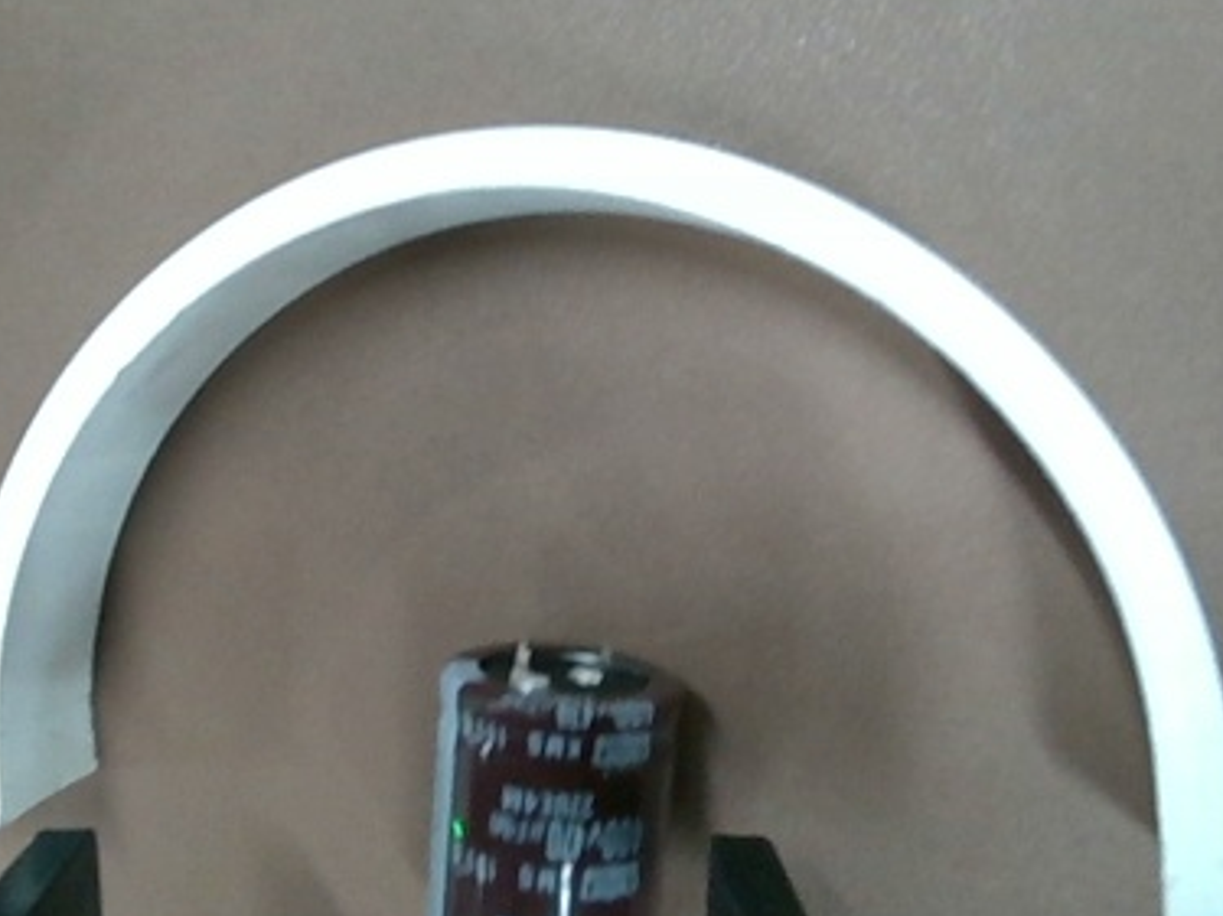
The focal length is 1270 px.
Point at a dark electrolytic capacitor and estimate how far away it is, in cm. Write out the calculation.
Position in the image: (552, 875)
Endpoints: (433, 852), (654, 867)
Apparent size = sqrt((654 - 433)**2 + (867 - 852)**2) = 222 px
Real size ~ 2.7 cm
Depth = focal length * real size / apparent size = 1270 * 2.7 / 222 = 15.4 cm
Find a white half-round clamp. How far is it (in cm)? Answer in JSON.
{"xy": [572, 203], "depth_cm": 16.1}
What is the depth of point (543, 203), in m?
0.16
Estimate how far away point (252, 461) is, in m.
0.19
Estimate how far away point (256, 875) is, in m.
0.19
